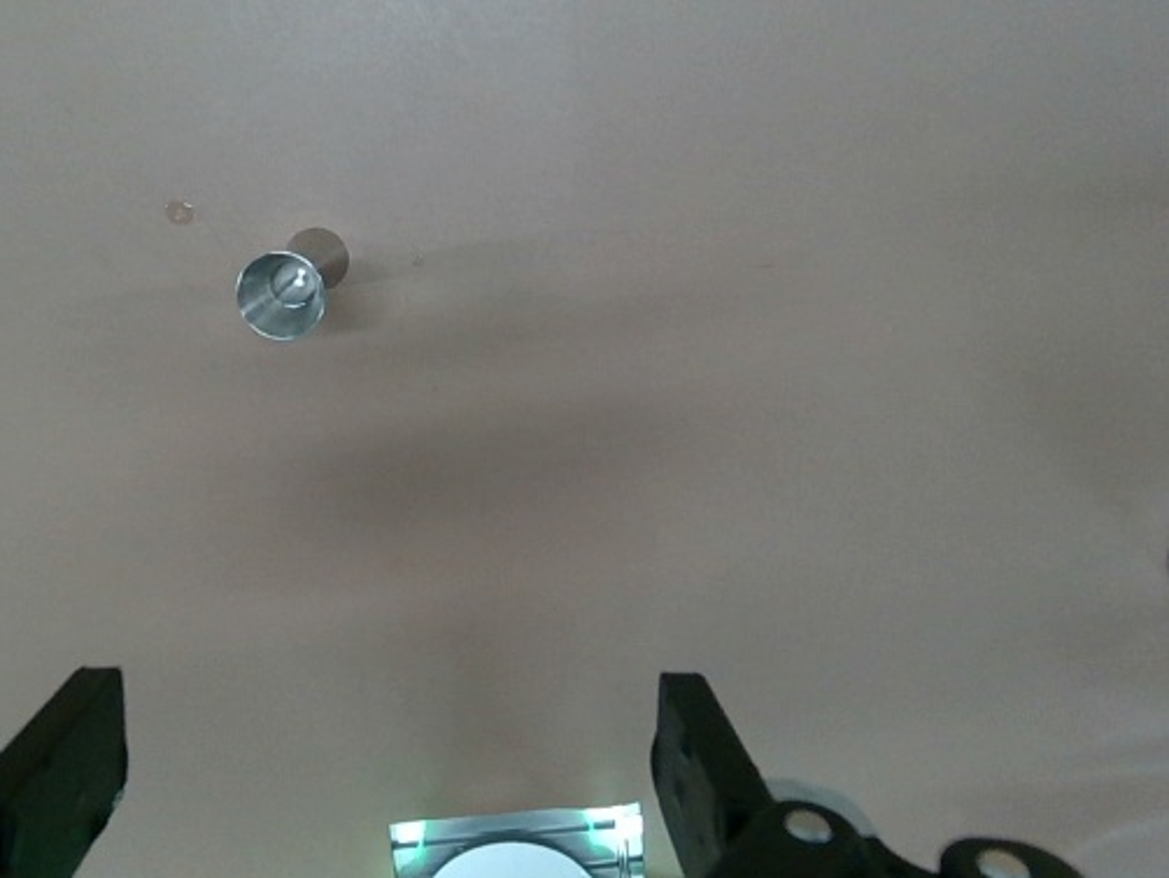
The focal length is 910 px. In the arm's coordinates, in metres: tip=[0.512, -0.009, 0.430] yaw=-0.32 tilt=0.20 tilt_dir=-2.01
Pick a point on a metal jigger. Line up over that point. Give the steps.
Metal jigger: pixel (287, 282)
Where the gripper would land: (451, 251)
Offset right in the image ≈ -0.086 m
Offset up in the image ≈ 0.004 m
Image right, in the arm's axes = (cos(yaw), sin(yaw)) = (cos(-0.32), sin(-0.32)) = (0.949, -0.315)
Image up, in the arm's axes = (-sin(yaw), cos(yaw)) = (0.315, 0.949)
Move = offset right × image right + offset up × image up = -0.086 × (0.949, -0.315) + 0.004 × (0.315, 0.949) = (-0.080, 0.031) m
Target = tip + move = (0.512, -0.009) + (-0.080, 0.031) = (0.432, 0.022) m
Length of the move = √((-0.080)² + 0.031²) = 0.086 m
Lined up to begin with (within 0.02 m)? 0.086 ≥ 0.02, so no
